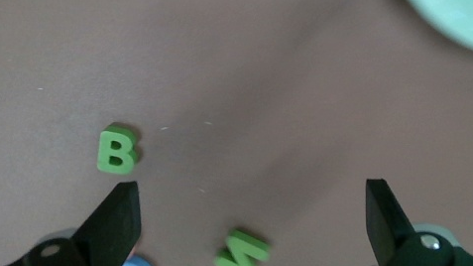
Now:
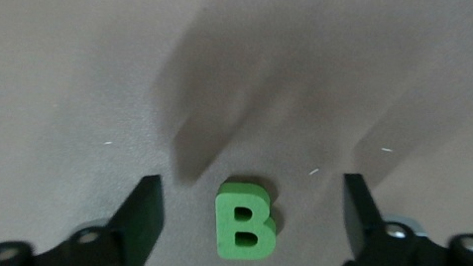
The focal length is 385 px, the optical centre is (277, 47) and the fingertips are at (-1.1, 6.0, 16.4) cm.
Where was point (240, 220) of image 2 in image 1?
[114, 149]
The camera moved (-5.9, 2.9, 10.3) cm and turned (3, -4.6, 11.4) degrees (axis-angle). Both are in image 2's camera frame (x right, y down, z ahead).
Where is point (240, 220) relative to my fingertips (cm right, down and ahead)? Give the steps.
In image 1: (114, 149)
Lens distortion: small
With the camera's turn undone = (114, 149) rotated by (-3, 4.6, -11.4) degrees = (171, 195)
Shift in x = 171 − 240 = -69 px
Pixels from centre = 171 − 277 = -106 px
Depth = (focal length × move right − pixels from centre × move ahead) ÷ shift = (385 × (-5.9) − (-106) × 10.3) ÷ (-69) = (-2271.5 − (-1091.8)) ÷ (-69) = -1179.7 ÷ (-69) = 17.1 cm
Right of the camera = (x − centre x) × depth ÷ focal length = (240 − 277) × 17.1 ÷ 385 = -1.6 cm
Down from the camera = (y − centre y) × depth ÷ focal length = (220 − 47) × 17.1 ÷ 385 = 7.7 cm
From the fingertips = (right, down, depth) − fingertips = (-1.6, 7.7, 17.1) − (-1.1, 6.0, 16.4) = (-0.5, 1.7, 0.7) cm
If I closed now, would that point be between the fingertips? no
